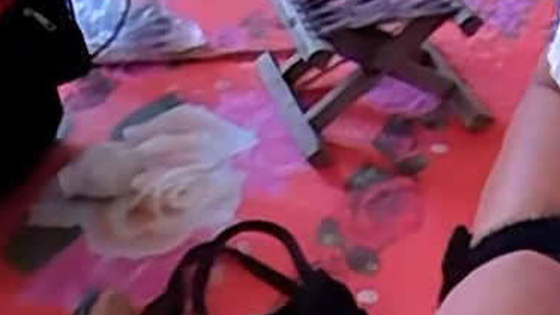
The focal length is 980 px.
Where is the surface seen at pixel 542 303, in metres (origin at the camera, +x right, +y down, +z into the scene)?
(0.079, 0.044, 0.286)

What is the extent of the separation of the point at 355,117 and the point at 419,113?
87 millimetres

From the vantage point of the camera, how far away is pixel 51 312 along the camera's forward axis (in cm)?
110.0

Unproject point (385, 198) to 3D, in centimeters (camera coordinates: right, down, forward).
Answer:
(12.3, 4.8, 113.8)

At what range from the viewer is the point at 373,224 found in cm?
110.1

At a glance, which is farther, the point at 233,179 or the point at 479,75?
the point at 479,75

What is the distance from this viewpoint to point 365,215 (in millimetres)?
1117

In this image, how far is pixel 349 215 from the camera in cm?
112.0

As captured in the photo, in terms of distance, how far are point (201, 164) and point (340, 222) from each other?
214mm

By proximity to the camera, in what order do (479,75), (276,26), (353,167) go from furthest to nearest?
1. (276,26)
2. (479,75)
3. (353,167)

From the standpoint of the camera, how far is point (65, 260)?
3.569 feet

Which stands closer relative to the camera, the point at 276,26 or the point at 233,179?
the point at 233,179

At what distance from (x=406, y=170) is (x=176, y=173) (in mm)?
278

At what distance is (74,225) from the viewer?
1133 mm

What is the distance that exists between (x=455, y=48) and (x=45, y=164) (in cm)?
57.5

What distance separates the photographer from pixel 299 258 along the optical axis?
3.342 ft

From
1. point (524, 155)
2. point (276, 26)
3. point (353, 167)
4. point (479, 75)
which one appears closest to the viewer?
point (524, 155)

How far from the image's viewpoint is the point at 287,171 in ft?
3.920

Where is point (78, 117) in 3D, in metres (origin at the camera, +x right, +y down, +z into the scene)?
(-0.259, -0.051, 1.318)

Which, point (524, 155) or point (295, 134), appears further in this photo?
point (295, 134)

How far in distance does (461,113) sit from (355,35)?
0.196 m

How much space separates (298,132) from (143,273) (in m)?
0.284

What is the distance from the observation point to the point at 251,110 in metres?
1.334
